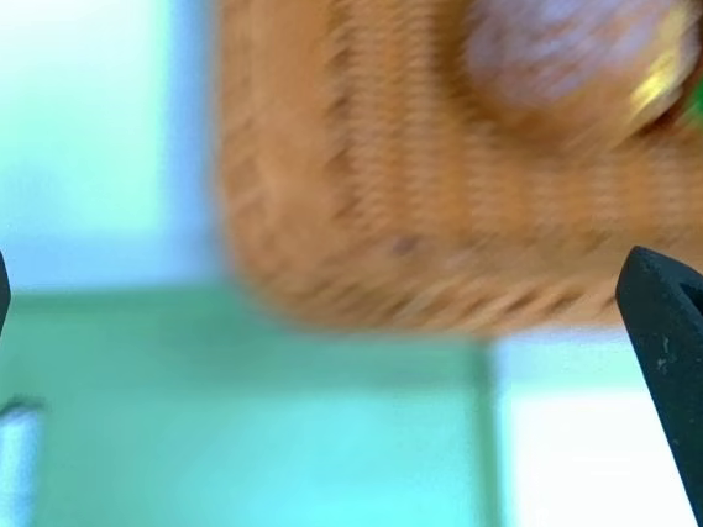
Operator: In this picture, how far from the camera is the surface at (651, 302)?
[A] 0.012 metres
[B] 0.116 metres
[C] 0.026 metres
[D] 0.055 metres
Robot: [B] 0.116 metres
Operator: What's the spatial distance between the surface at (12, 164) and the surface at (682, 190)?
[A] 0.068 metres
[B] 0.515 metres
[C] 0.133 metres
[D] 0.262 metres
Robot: [D] 0.262 metres
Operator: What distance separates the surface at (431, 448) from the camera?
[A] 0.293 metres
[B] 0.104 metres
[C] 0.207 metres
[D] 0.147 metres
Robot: [A] 0.293 metres
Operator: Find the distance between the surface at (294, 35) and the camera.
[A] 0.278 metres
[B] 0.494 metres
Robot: [A] 0.278 metres
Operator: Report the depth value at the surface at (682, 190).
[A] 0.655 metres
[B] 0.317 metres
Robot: [B] 0.317 metres
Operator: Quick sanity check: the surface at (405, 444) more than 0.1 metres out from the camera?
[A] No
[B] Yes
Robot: [B] Yes
